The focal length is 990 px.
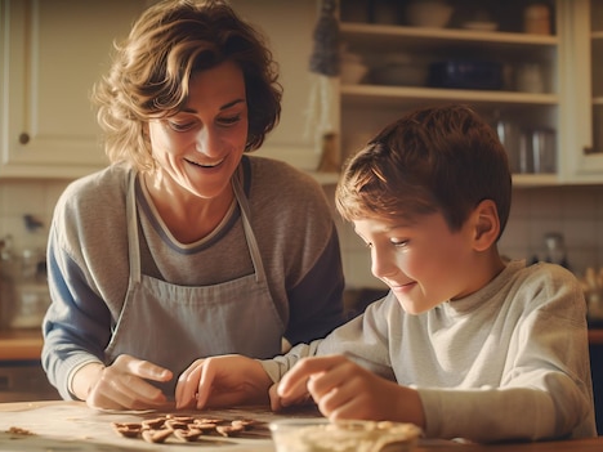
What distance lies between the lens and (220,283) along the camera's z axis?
69.2 inches

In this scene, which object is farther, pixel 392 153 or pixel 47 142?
pixel 47 142

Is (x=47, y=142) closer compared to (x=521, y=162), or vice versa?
(x=47, y=142)

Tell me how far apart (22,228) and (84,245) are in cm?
180

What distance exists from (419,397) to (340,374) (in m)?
0.12

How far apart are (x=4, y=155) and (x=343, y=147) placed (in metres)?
1.16

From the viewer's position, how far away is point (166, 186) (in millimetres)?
1794

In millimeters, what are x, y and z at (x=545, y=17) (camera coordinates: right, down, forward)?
(907, -775, 3701)

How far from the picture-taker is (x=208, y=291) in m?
1.74

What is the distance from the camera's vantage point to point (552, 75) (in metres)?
3.73

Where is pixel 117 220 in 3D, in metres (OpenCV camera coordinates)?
(-0.32, -0.01, 1.75)

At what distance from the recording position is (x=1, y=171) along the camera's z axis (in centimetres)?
305

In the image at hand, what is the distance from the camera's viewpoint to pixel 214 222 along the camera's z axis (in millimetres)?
1821

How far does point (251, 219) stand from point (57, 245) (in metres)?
0.35

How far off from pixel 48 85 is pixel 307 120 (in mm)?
850

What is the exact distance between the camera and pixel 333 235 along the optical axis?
1.86m

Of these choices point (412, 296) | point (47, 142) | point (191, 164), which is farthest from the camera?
point (47, 142)

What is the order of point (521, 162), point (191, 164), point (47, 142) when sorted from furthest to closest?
1. point (521, 162)
2. point (47, 142)
3. point (191, 164)

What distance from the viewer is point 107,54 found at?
3137mm

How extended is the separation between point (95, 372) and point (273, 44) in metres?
1.98

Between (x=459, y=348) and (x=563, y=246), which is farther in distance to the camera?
(x=563, y=246)

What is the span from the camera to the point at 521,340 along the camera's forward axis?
128 centimetres

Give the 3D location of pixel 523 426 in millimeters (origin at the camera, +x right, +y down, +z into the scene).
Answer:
(253, 229, 1134)
